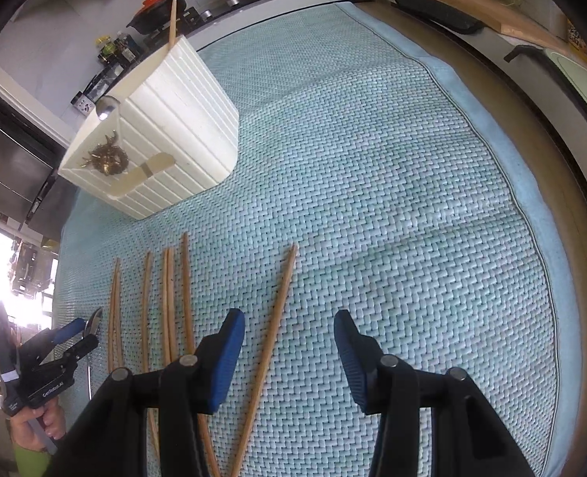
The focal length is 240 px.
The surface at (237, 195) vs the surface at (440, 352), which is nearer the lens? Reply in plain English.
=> I'd say the surface at (440, 352).
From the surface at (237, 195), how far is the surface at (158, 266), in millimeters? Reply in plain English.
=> Looks like 107 mm.
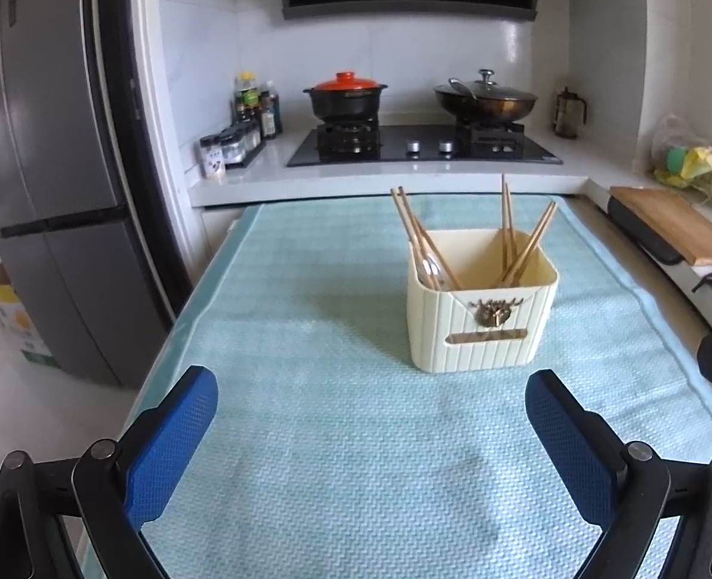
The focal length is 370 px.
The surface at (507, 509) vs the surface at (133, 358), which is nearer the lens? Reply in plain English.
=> I'd say the surface at (507, 509).
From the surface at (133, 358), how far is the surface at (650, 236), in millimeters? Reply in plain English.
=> Looks like 1564 mm.
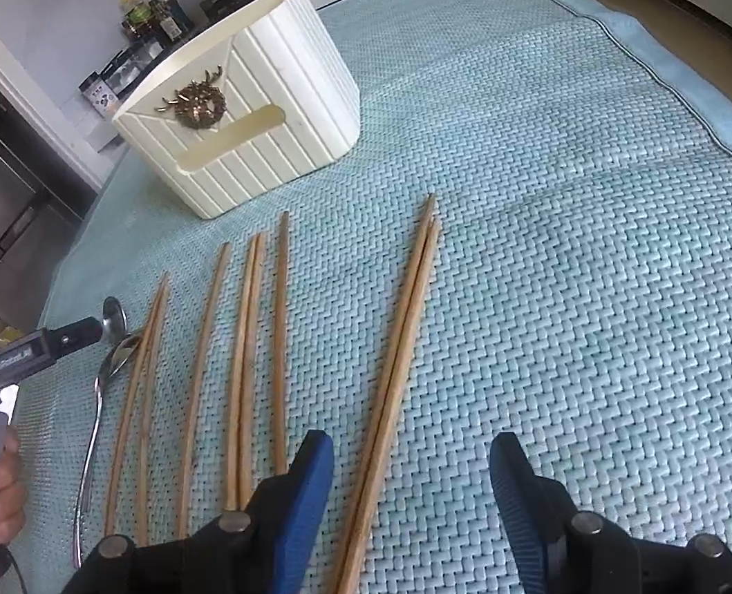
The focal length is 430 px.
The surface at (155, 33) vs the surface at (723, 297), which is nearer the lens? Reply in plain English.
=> I'd say the surface at (723, 297).
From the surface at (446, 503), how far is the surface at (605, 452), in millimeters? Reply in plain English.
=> Looks like 64 mm.
